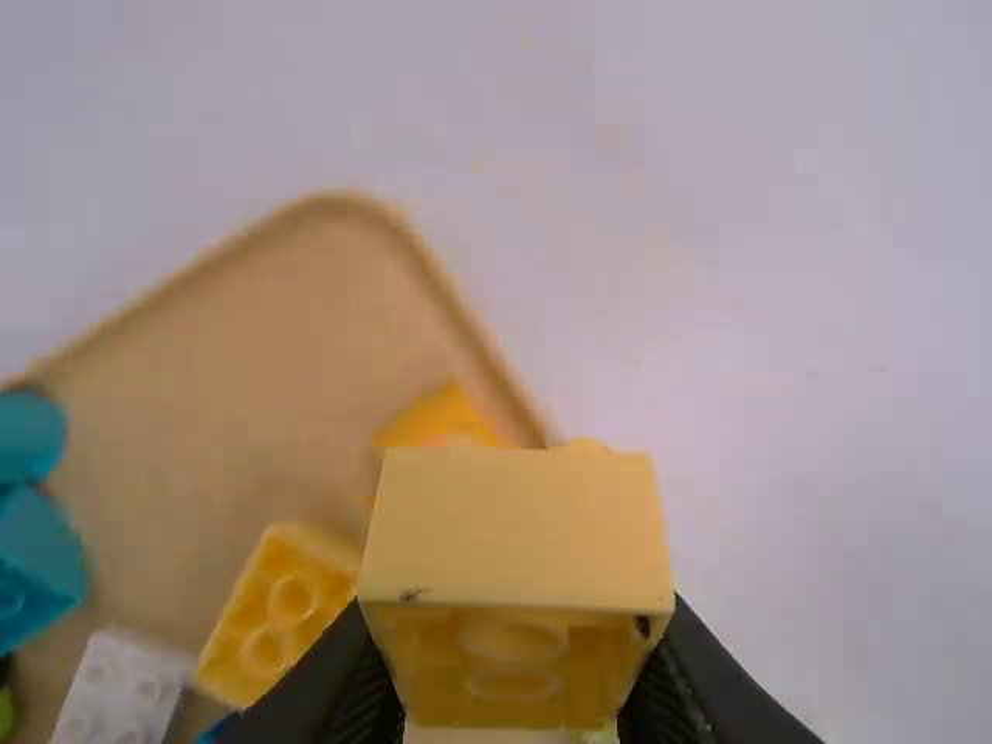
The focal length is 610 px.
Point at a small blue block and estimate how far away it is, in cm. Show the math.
Pixel: (33, 422)
Edge pixels: (33, 392), (33, 479)
Apparent size = 479 - 392 = 87 px
Real size ≈ 2.8 cm
Depth = focal length * real size / apparent size = 610 * 2.8 / 87 = 19.6 cm
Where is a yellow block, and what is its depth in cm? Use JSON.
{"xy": [295, 588], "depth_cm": 17.6}
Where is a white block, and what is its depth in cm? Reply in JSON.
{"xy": [129, 682], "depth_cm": 18.2}
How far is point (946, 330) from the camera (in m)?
0.20
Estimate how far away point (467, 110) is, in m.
0.21
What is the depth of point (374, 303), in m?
0.20
